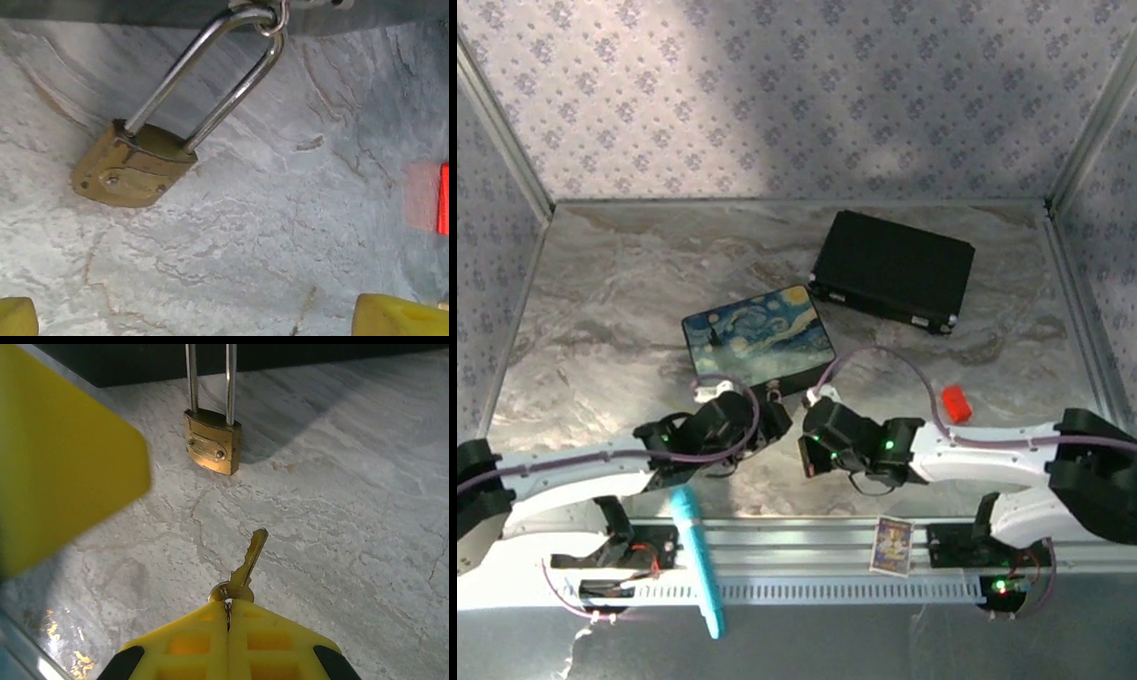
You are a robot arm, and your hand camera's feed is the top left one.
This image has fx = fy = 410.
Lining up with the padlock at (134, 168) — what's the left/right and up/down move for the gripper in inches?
left by 0.6 inches, up by 0.8 inches
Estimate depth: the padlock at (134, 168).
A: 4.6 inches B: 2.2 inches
A
